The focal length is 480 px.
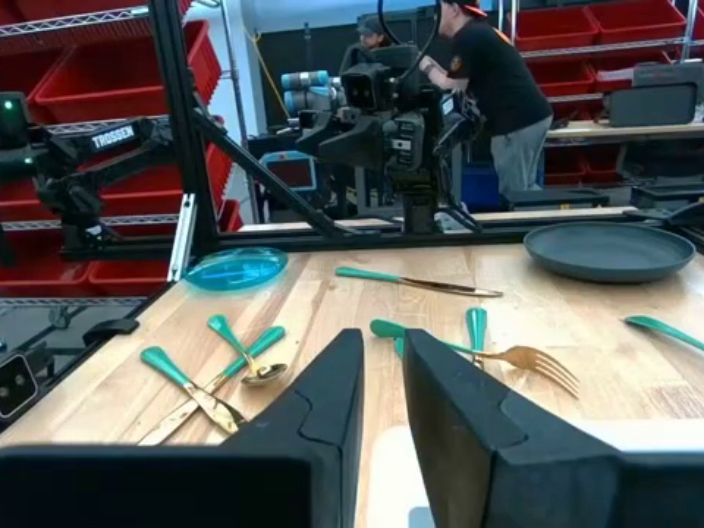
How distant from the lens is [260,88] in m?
3.952

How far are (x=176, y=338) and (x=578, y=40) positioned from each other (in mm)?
3902

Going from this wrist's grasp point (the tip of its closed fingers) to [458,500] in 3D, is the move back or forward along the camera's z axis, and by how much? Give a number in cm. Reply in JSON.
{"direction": "back", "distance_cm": 3.7}

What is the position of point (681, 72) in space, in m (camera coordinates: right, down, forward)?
(1.994, -1.161, 2.929)

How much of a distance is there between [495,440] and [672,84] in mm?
3567

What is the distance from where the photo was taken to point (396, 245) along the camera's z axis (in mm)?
768

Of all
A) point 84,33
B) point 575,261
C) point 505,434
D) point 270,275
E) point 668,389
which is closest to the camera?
point 505,434

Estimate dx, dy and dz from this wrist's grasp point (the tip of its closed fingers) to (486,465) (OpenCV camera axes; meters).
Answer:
(0.011, 0.007, -0.047)

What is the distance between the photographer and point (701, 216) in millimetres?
701

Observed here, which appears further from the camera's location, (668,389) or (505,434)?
(668,389)

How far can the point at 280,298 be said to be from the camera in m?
0.615

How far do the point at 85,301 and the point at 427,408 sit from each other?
89.28 inches

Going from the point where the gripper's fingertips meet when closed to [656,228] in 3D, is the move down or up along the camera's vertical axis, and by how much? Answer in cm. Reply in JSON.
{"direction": "up", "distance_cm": 7.2}

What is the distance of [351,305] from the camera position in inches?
22.62

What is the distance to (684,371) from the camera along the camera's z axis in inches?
15.82

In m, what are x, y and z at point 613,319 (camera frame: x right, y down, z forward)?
(0.268, 0.057, 0.494)

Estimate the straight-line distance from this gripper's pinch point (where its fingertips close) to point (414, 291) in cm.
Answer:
49.8

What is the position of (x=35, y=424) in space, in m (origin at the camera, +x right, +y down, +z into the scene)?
(-0.272, 0.138, 0.395)

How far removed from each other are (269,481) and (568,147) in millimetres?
3909

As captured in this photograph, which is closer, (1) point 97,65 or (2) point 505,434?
(2) point 505,434

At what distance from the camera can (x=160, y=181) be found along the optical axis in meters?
1.858

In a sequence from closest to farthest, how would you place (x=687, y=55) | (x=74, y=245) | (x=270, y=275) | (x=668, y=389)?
(x=668, y=389)
(x=270, y=275)
(x=74, y=245)
(x=687, y=55)

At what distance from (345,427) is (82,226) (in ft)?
3.025

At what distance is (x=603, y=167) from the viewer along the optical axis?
348.6cm

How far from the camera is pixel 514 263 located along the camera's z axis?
66.2 cm

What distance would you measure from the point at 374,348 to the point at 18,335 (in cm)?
277.9

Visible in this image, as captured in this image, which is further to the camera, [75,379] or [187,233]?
[187,233]
